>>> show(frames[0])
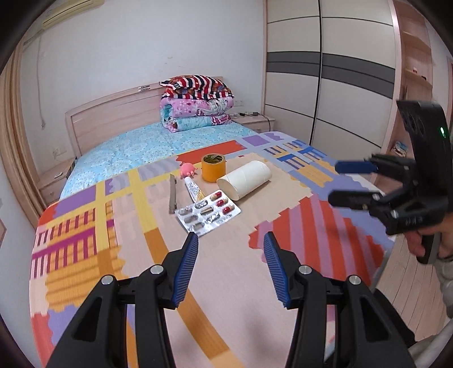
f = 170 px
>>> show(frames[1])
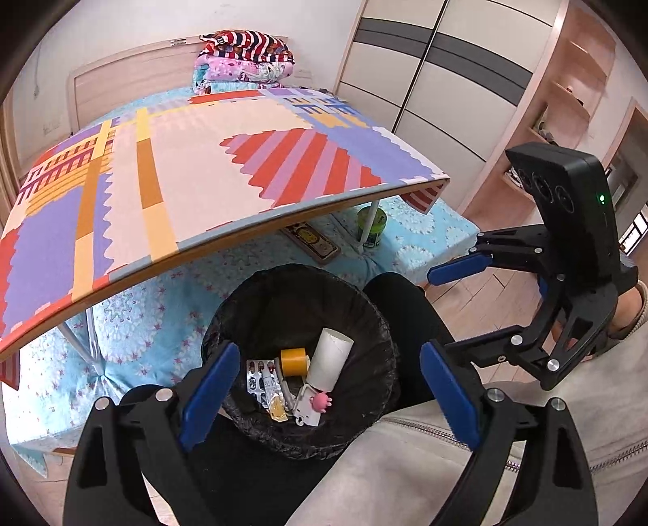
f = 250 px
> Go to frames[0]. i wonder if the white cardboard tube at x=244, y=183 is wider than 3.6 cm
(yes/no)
Yes
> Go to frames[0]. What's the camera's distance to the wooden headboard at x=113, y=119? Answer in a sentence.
The depth of the wooden headboard at x=113, y=119 is 135 cm.
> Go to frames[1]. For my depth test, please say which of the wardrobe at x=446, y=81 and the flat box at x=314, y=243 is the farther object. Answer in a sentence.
Looking at the wardrobe at x=446, y=81 and the flat box at x=314, y=243, the one further back is the wardrobe.
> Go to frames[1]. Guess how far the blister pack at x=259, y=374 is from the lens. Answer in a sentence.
The blister pack at x=259, y=374 lies at roughly 38 cm from the camera.
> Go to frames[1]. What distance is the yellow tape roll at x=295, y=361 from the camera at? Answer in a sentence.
The camera sees the yellow tape roll at x=295, y=361 at a depth of 38 cm.
